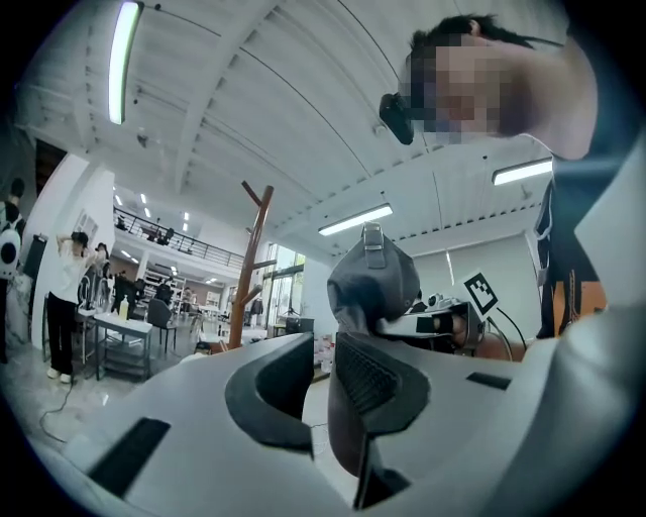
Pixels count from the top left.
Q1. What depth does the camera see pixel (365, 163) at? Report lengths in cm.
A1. 155.1 cm

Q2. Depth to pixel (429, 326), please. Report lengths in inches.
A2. 6.1 in

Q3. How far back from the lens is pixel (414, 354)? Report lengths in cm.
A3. 6.4 cm

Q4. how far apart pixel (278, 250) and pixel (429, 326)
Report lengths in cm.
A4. 515.2 cm

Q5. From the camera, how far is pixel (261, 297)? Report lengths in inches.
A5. 197.5 in

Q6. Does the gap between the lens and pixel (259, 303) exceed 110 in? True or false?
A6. True

